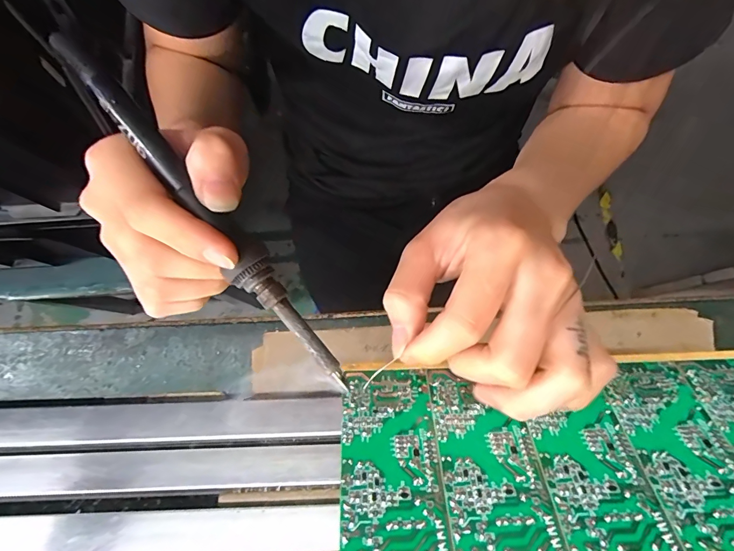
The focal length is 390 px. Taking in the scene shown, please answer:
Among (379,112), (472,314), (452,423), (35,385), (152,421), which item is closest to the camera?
(472,314)

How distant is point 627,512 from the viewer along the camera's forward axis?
157 mm

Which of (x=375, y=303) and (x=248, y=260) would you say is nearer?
(x=248, y=260)

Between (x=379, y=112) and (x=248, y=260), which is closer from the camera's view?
(x=248, y=260)

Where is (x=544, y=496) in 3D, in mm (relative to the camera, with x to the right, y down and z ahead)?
(74, 92, 161)

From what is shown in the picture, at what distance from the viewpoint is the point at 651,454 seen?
0.173 m

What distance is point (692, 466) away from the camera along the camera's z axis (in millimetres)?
169

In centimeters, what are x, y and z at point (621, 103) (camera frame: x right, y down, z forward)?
(21.8, -14.7, 33.2)

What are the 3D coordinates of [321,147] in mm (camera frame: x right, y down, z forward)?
(-53, -148, 449)

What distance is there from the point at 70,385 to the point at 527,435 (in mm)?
342

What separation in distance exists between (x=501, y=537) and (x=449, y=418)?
0.050 metres

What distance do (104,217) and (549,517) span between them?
9.24 inches

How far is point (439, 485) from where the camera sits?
0.164 metres

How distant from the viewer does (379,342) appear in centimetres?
32.0

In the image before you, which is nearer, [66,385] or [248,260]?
[248,260]

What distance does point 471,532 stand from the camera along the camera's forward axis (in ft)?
0.500

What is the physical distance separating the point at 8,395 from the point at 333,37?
1.262ft

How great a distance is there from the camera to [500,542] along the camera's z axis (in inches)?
5.90

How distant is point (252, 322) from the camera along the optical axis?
0.326 m

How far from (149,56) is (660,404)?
474 millimetres

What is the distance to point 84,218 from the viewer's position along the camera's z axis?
45.6 cm

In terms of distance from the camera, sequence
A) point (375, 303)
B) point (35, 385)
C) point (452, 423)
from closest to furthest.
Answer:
point (452, 423) < point (35, 385) < point (375, 303)

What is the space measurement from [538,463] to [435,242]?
0.366 ft
